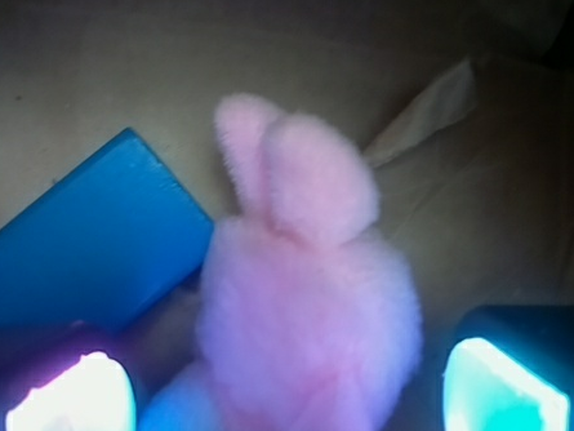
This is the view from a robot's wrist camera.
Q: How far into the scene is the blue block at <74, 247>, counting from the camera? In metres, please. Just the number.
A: 0.082
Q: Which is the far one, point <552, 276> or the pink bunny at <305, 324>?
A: point <552, 276>
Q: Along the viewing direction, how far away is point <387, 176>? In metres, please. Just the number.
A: 0.101
